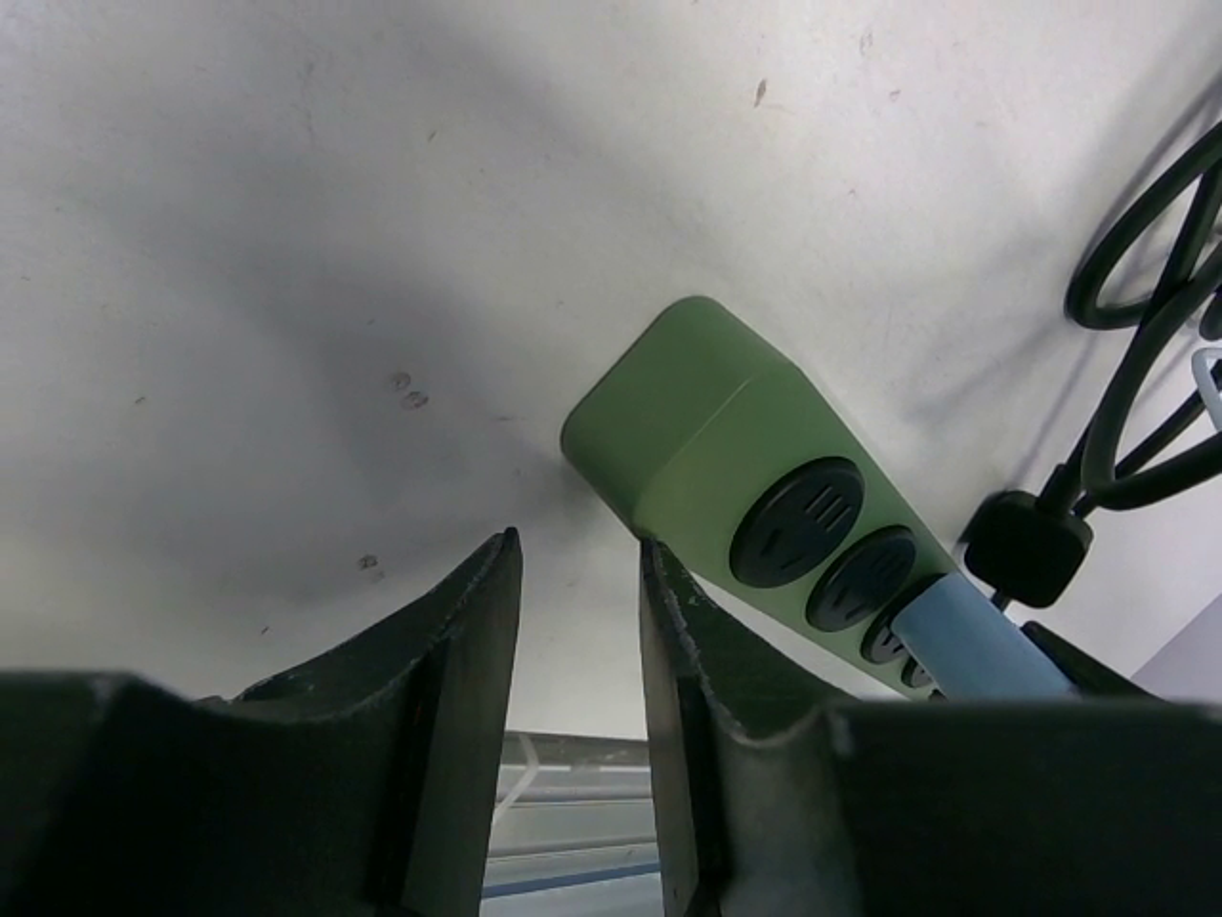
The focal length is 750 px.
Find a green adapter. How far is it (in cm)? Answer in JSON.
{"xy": [707, 438], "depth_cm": 13.8}
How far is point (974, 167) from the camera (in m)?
0.173
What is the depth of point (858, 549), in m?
0.187
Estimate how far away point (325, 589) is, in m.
0.154
